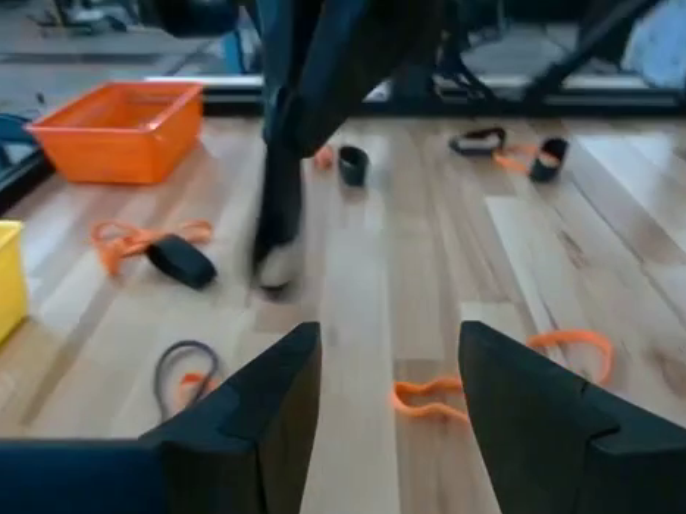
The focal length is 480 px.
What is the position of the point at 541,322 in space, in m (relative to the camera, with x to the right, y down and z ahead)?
(0.120, 0.040, 0.285)

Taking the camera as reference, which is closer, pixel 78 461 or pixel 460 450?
pixel 78 461

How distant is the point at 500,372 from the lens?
0.270ft

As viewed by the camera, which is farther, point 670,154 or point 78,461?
point 670,154

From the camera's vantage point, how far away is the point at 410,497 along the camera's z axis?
199 millimetres

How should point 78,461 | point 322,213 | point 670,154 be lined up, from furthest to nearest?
point 670,154 > point 322,213 > point 78,461

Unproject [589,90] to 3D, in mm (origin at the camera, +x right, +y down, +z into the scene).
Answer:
(319, -215, 606)

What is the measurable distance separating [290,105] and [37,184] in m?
0.410

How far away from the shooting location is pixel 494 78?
0.608m

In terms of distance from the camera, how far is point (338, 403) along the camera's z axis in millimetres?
240

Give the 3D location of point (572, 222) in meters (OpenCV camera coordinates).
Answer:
(0.185, -0.028, 0.380)

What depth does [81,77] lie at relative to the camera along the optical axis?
3.872 meters

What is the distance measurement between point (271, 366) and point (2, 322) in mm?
268

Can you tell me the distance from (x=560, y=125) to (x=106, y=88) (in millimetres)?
522

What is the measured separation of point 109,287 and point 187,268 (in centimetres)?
5.7

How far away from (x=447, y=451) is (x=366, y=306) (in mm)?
108

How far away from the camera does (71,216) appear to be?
1.315ft

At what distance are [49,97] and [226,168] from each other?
149.52 inches

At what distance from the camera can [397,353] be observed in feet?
0.875

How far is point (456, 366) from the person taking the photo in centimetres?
25.9

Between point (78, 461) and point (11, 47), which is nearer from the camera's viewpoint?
point (78, 461)

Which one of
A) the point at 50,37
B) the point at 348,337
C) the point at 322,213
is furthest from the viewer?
the point at 50,37

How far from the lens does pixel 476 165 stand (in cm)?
47.0
